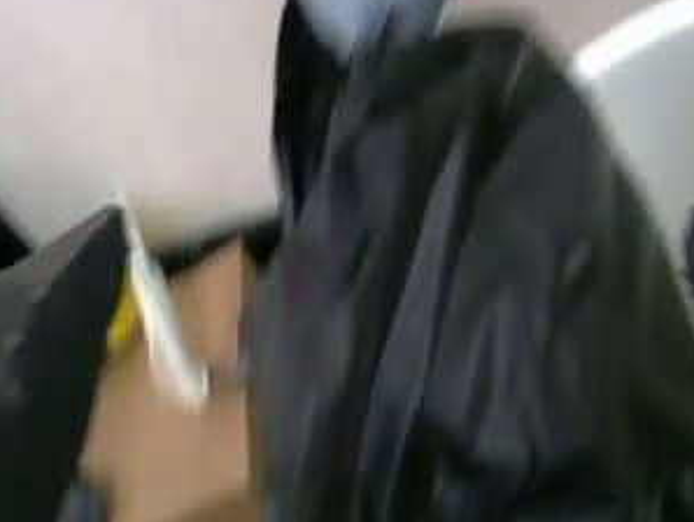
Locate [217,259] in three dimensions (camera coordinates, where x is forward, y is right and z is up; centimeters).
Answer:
(68.2, -11.8, 0.1)

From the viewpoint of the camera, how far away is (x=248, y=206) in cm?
67.7

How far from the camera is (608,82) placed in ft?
0.941

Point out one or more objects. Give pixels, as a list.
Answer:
- garbage bag (483, 436)

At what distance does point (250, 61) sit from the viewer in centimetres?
56.8

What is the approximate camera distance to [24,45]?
59.0cm

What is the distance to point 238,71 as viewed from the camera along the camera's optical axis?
576 mm

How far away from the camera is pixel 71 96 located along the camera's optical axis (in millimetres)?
620

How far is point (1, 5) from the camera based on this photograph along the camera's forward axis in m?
0.568

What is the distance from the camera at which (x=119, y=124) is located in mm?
631
